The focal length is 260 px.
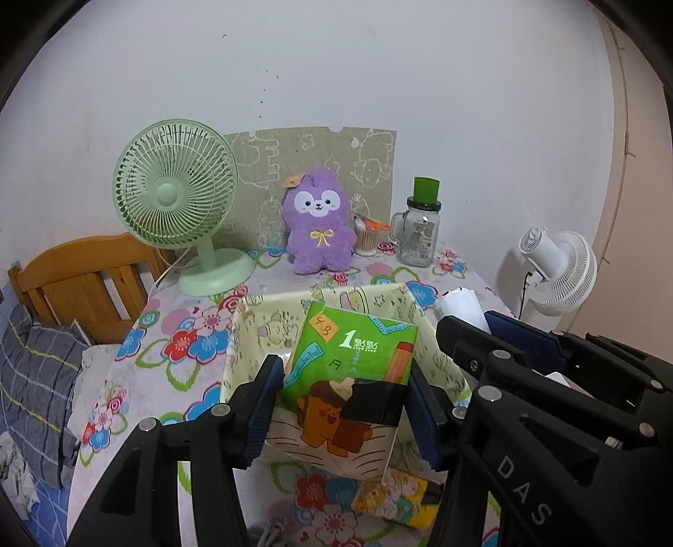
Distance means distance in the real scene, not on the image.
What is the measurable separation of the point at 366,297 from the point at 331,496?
222 mm

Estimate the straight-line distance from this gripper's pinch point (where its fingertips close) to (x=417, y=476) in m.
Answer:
0.160

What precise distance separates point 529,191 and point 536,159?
0.116 m

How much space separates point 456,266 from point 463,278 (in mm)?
54

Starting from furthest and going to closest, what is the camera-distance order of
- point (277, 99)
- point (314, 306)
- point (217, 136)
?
point (277, 99)
point (217, 136)
point (314, 306)

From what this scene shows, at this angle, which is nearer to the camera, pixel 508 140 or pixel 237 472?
pixel 237 472

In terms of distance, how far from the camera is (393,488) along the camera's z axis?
0.178 m

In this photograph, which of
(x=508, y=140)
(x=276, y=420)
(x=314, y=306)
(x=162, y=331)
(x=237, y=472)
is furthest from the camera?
(x=508, y=140)

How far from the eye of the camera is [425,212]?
477 millimetres

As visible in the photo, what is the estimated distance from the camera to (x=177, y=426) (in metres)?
0.065

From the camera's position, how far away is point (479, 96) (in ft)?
1.488

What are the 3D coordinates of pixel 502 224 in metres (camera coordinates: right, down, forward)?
(0.522, -0.223, 0.686)

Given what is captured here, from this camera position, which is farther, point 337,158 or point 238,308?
point 337,158

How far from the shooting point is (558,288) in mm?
563

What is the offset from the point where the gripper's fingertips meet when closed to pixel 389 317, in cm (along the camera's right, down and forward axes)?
(6.4, -0.6, 19.1)

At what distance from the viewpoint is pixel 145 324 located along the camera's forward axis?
1.234 ft

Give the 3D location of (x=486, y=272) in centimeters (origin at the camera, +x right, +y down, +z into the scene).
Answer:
(50.4, -7.3, 78.5)

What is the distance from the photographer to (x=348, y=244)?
0.517 m

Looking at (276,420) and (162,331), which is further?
(162,331)

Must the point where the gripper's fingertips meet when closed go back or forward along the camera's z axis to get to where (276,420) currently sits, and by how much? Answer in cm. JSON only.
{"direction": "back", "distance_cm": 3.4}

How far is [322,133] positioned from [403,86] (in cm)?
22.9

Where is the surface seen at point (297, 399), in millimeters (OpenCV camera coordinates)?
(-17, 43, 99)

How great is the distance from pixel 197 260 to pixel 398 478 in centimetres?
55.6

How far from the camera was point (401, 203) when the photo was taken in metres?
0.614

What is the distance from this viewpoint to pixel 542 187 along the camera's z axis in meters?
0.622

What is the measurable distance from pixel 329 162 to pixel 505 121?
0.528m

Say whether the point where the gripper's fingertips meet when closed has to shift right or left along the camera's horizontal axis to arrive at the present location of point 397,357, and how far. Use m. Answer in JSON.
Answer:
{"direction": "right", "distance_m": 0.025}
